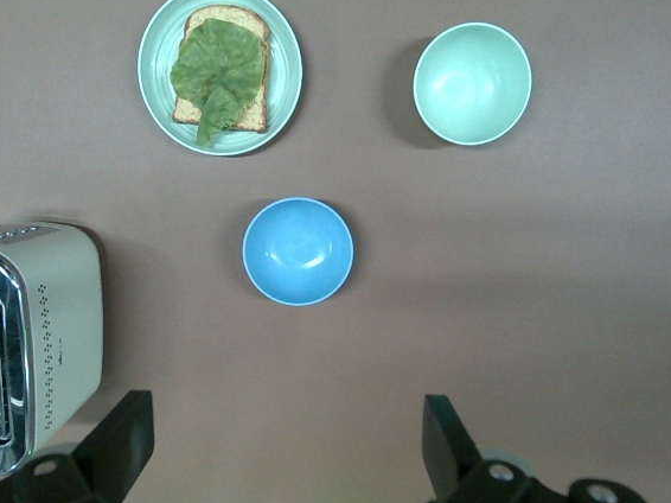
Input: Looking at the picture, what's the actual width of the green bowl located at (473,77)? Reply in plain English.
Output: Approximately 13.3 centimetres.
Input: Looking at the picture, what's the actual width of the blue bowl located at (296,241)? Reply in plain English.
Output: Approximately 13.7 centimetres.
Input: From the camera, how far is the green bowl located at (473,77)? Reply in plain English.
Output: Depth: 56.1 centimetres.
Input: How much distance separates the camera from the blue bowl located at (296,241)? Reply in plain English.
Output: About 60.2 centimetres from the camera.
